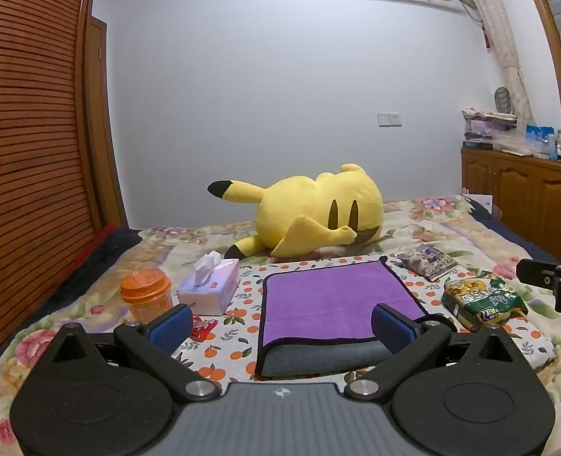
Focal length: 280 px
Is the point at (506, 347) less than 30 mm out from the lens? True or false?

false

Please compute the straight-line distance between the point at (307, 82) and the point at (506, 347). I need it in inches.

75.5 in

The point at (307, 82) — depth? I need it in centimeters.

168.5 cm

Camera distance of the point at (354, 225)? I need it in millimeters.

783 mm

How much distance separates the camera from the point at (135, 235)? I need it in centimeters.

97.7 cm

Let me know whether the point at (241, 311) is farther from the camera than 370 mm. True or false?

true

